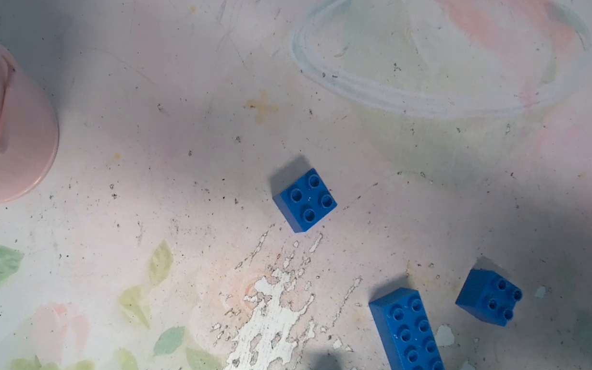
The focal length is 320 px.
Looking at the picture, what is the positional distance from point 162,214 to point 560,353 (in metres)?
0.362

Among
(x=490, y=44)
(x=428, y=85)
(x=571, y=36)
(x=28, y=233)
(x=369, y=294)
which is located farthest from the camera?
(x=571, y=36)

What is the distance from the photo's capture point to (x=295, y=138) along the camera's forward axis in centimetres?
26.2

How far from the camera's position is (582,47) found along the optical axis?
36.1 cm

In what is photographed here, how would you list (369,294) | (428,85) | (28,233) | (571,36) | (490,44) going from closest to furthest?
(28,233) < (369,294) < (428,85) < (490,44) < (571,36)

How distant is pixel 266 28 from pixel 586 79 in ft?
0.942

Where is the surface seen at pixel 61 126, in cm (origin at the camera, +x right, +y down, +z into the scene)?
(-16.2, -3.9, 20.5)

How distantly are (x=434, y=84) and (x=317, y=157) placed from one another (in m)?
0.115

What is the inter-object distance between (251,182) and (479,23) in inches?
9.04

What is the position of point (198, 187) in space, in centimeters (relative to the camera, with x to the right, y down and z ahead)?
(-7.2, 0.2, 23.2)

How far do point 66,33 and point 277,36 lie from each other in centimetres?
15.0

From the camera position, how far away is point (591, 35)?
0.365 meters

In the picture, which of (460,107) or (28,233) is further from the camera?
(460,107)

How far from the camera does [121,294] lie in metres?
0.202

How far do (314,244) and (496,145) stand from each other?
0.177 m

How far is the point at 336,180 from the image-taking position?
268mm

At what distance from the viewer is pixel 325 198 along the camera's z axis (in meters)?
0.240

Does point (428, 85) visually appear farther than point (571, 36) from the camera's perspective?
No

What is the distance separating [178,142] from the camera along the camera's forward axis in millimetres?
231

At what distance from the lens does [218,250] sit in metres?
0.230

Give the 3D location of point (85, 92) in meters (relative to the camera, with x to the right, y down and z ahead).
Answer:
(-0.147, -0.060, 0.214)

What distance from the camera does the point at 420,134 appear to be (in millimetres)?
298

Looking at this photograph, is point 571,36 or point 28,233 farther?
point 571,36
